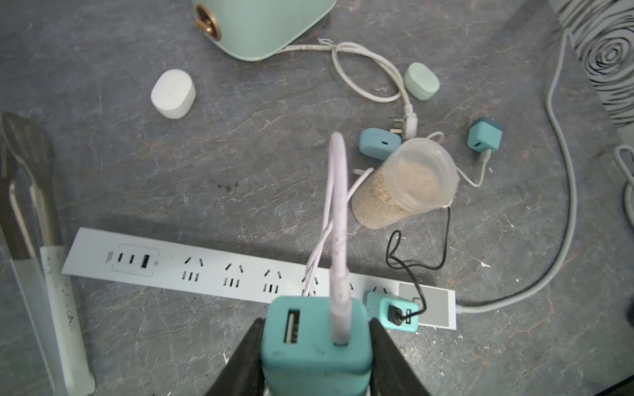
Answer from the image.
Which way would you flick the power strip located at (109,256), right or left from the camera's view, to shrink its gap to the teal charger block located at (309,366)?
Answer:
right
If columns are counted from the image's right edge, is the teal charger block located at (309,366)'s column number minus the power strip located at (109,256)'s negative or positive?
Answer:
negative
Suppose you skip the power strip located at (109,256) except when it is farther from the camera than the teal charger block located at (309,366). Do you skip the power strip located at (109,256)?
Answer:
no
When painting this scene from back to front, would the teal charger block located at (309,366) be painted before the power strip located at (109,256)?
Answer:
no
